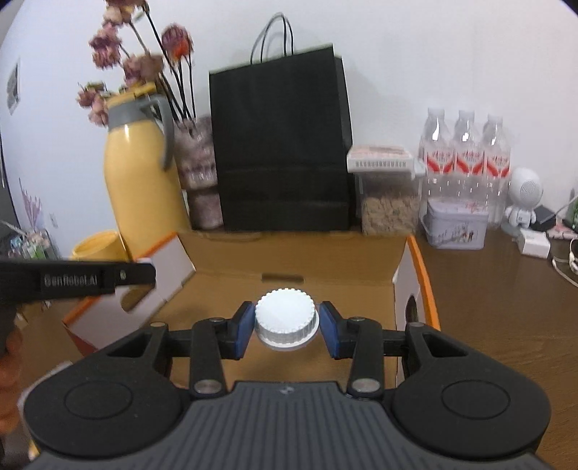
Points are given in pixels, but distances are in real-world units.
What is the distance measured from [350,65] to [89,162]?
945 millimetres

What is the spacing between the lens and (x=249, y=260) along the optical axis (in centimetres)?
36.4

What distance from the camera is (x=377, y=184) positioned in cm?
34.5

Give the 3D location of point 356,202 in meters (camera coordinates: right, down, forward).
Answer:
(0.104, -0.063, 0.401)

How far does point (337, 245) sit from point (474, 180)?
31.4 cm

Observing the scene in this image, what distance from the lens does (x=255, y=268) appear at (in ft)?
1.205

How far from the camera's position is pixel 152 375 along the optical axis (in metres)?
0.055

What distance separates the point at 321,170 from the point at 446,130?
0.832 ft

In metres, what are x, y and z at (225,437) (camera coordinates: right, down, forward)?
(-0.012, 0.036, 0.039)

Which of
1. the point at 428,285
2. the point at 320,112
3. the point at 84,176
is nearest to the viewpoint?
the point at 428,285

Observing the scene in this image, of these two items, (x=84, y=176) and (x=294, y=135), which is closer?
(x=294, y=135)

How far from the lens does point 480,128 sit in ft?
1.238

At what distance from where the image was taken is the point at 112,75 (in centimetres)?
56.7

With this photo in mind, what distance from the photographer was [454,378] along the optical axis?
0.169ft

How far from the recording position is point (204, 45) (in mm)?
463

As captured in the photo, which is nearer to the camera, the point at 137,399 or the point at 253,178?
the point at 137,399

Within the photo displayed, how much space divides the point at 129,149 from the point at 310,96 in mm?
296
